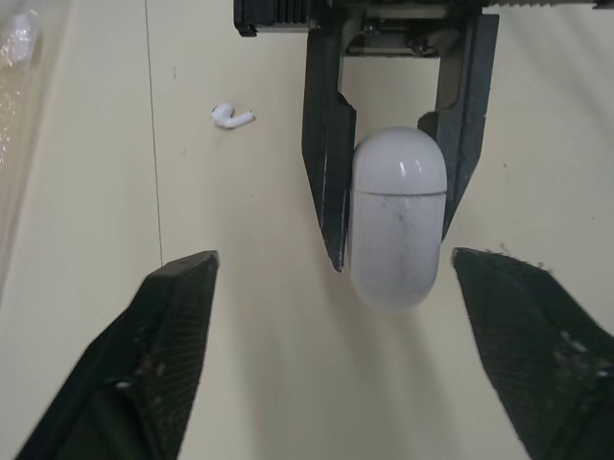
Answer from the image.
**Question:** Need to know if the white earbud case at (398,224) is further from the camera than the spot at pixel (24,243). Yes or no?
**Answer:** No.

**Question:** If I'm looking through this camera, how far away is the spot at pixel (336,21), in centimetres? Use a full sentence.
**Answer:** From where the picture was taken, the spot at pixel (336,21) is about 10.6 centimetres away.

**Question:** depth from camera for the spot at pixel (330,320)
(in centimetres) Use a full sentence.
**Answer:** The estimated depth of the spot at pixel (330,320) from the camera is 19.9 centimetres.

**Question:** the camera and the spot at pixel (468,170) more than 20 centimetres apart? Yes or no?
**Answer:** No.

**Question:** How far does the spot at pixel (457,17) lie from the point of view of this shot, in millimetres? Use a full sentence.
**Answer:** In this image, the depth of the spot at pixel (457,17) is roughly 103 millimetres.

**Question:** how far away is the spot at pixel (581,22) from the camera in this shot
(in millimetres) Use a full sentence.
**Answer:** In camera coordinates, the spot at pixel (581,22) has a depth of 195 millimetres.

